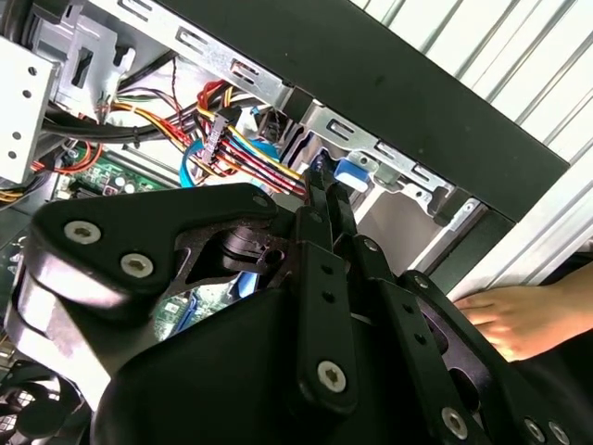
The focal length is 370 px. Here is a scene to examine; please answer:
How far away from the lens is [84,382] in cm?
6.8

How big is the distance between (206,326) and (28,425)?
1.224 ft

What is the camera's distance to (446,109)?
156 mm

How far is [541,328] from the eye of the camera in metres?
0.406

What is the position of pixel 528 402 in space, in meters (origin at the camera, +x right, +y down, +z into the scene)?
(0.055, 0.043, 0.085)

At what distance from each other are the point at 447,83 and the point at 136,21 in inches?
4.91

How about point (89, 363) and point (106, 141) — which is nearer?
point (89, 363)

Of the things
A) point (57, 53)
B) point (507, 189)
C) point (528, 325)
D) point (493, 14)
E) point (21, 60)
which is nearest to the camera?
point (21, 60)

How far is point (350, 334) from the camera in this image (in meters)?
0.076

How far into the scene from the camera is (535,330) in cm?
40.5

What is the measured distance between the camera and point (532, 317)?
16.06 inches

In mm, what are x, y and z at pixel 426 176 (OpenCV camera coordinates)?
(63, -21, 176)

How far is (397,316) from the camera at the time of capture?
0.091 meters

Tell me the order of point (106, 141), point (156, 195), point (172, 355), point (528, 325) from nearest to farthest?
point (172, 355), point (156, 195), point (106, 141), point (528, 325)

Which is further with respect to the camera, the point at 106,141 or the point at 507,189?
the point at 106,141

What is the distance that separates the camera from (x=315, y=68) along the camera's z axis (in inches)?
5.67

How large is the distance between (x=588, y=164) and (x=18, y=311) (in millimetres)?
466

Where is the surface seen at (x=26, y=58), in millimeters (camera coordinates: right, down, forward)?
(-107, -64, 144)

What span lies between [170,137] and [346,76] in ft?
0.482

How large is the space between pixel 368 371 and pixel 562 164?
0.509 ft

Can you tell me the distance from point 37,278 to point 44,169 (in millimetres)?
253

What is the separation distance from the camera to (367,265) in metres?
0.115
